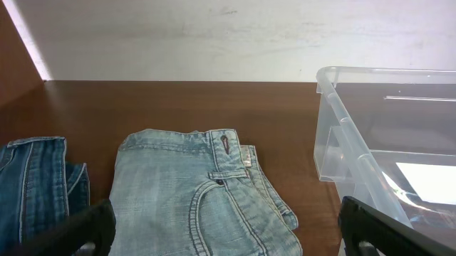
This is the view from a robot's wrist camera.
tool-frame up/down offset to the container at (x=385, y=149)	Down: 12 centimetres.
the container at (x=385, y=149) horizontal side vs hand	Right.
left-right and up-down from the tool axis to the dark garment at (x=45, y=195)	Left: 20 centimetres, down: 10 centimetres.
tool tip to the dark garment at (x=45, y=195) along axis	12 centimetres.
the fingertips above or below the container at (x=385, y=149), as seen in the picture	Below.
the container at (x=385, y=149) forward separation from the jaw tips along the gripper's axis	24 centimetres.
